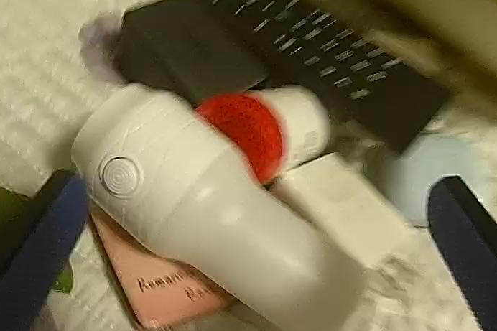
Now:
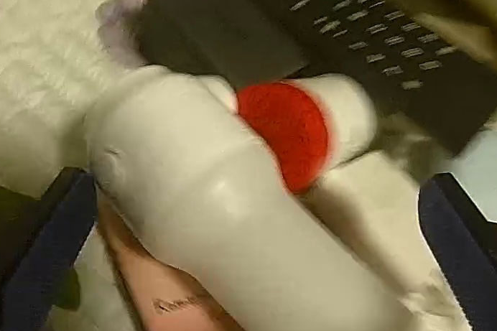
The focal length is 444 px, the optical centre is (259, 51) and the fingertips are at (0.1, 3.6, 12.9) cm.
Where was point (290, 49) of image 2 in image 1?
[254, 66]
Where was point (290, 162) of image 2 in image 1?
[251, 162]
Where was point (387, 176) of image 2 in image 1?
[342, 176]
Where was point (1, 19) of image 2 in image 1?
out of view
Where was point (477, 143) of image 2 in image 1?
[419, 145]
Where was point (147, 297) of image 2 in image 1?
[131, 277]
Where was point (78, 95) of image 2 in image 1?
[65, 109]
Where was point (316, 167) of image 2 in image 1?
[272, 168]
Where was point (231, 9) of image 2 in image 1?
[201, 31]
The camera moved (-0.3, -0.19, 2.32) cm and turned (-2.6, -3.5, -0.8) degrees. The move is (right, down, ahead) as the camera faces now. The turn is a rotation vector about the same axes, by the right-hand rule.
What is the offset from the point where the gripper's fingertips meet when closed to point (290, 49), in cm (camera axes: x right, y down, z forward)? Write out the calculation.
Match in image 1: (254, 66)
Lens distortion: small
Corrected for the turn = (254, 66) rotated by (2.6, 3.5, 0.8) degrees = (281, 46)
Disparity in x = 281 - 290 = -9 px, too small to triangulate
Depth by eye ~ 17.4 cm
Right of the camera = (x - centre x) * depth / focal length = (290 - 259) * 17.4 / 444 = 1.2 cm
Down from the camera = (y - centre y) * depth / focal length = (49 - 51) * 17.4 / 444 = -0.1 cm
From the fingertips = (right, down, depth) - fingertips = (1.2, -0.1, 17.4) - (0.1, 3.6, 12.9) = (1.1, -3.7, 4.5) cm
Would closing now pinch that exact spot? no
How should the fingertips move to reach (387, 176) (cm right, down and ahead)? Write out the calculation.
Match in image 1: (342, 176)
Lens distortion: too large to triangulate
Depth by eye ~ 14.9 cm
Right of the camera ~ 4.6 cm
Down from the camera ~ 4.5 cm
From the fingertips = (right, down, depth) - fingertips = (4.6, 4.5, 14.9) - (0.1, 3.6, 12.9) = (4.5, 0.9, 2.0) cm
Would closing now pinch that exact spot? no
